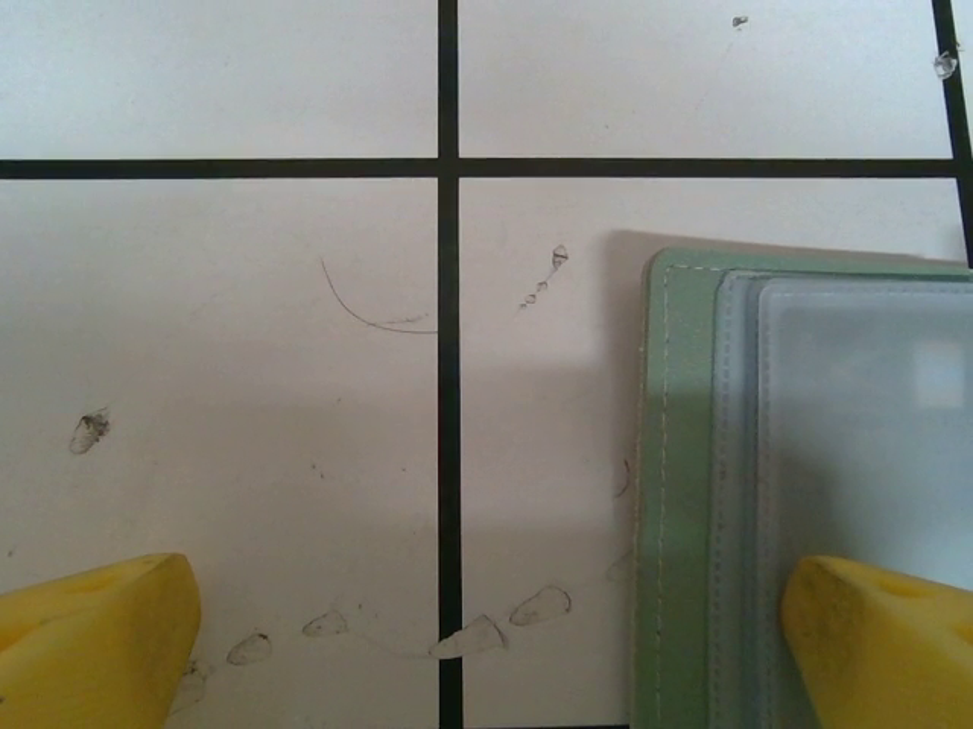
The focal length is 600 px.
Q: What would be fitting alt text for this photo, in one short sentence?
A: A green stitched holder with clear plastic sleeves lies between two yellow gripper fingers on a scuffed white surface with black lines.
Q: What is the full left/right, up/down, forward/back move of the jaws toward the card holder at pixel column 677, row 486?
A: Right: 31 millimetres, up: 10 millimetres and forward: 13 millimetres
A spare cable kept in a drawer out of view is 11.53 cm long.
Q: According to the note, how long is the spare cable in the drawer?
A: 11.53 cm
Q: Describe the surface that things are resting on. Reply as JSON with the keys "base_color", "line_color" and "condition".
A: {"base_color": "white", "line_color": "black", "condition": "scuffed"}
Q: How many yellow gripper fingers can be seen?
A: Two
